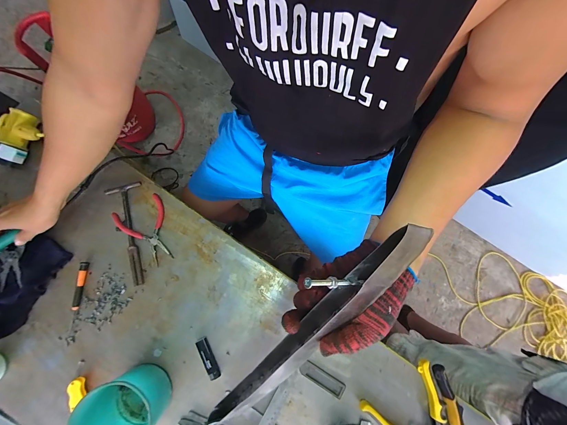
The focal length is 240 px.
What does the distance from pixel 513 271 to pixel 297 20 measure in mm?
1642

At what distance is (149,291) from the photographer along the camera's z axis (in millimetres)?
508

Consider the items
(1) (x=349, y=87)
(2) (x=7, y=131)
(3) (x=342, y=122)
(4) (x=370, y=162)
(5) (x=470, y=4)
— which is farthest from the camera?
(2) (x=7, y=131)

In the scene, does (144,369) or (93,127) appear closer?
(93,127)

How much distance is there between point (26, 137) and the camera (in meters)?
0.544

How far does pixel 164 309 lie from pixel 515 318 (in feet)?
5.311

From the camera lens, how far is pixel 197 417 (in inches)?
18.41

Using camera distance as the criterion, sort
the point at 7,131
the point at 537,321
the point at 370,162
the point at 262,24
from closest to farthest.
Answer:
the point at 262,24 < the point at 370,162 < the point at 7,131 < the point at 537,321

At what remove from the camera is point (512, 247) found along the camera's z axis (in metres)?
1.219

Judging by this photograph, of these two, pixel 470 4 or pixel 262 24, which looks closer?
pixel 470 4

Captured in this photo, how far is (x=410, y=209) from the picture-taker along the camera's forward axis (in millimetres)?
281

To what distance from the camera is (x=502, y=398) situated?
0.470m

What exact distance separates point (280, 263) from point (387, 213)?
0.994 meters

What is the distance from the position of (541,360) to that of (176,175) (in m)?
1.510

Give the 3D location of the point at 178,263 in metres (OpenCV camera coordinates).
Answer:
(-0.228, 0.110, 0.522)

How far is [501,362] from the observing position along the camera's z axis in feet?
1.763

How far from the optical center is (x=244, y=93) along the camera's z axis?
398mm

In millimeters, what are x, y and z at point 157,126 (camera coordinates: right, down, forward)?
(-718, -490, 1378)

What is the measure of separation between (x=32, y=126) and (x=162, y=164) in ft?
2.510

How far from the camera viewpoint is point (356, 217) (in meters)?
0.531

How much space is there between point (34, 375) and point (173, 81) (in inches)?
58.03

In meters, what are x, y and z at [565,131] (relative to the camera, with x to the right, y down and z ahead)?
(0.414, -0.119, 0.354)

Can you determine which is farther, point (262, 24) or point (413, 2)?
point (262, 24)
